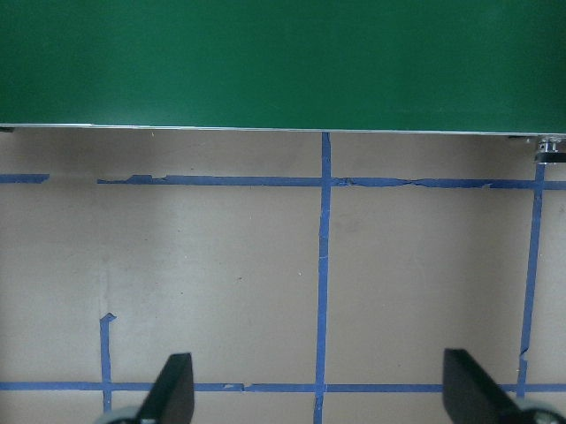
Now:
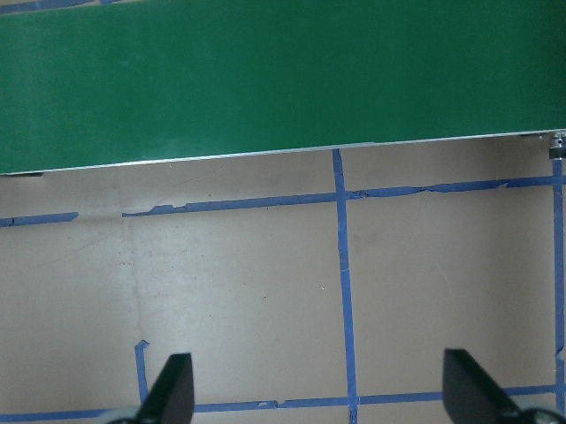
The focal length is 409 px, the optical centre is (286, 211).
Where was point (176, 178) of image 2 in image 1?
[157, 148]
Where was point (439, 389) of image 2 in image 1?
[406, 382]
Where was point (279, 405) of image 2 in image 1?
[246, 388]
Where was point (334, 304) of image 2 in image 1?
[310, 290]
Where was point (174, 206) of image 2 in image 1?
[153, 176]
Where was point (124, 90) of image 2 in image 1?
[110, 47]
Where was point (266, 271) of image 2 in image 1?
[244, 252]
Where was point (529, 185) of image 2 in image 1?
[512, 187]
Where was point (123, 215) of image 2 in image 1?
[98, 181]
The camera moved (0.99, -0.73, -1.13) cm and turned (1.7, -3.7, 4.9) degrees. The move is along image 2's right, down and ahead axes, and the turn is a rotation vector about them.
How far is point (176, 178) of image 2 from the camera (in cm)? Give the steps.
Same point in image 1: (157, 148)
Lens distortion: small
With the camera's turn undone = (157, 148) rotated by (-1.7, 3.7, -4.9) degrees = (182, 171)
Parallax in y = 171 − 178 = -7 px, too small to triangulate
Depth by eye ≈ 46.6 cm
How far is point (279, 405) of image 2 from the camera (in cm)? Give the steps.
Same point in image 1: (246, 388)
Lens distortion: small
With the camera's turn undone = (246, 388) rotated by (-1.7, 3.7, -4.9) degrees = (288, 404)
Parallax in x = 288 − 279 = 9 px, too small to triangulate
Depth by eye ≈ 48.5 cm
